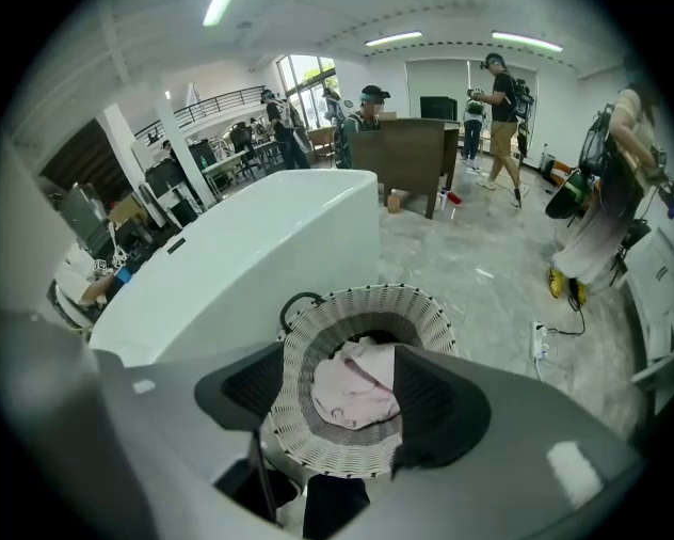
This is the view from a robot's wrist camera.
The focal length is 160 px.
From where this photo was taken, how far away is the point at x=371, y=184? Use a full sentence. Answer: Along the camera's viewing axis, the point at x=371, y=184 is 446 millimetres out.
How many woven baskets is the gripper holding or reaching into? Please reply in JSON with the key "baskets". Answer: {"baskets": 1}
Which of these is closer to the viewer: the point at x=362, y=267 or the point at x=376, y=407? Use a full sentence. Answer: Of the point at x=376, y=407 and the point at x=362, y=267, the one nearer the lens is the point at x=376, y=407.
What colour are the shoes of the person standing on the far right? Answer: Yellow
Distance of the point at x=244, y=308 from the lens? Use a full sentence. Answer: Judging by eye, the point at x=244, y=308 is 294 millimetres from the camera.
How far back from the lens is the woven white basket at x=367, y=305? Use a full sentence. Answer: The woven white basket at x=367, y=305 has a depth from the camera of 424 millimetres.
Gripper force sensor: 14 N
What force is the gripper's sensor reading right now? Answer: The gripper's force sensor is reading 14 N.
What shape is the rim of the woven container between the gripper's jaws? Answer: Round
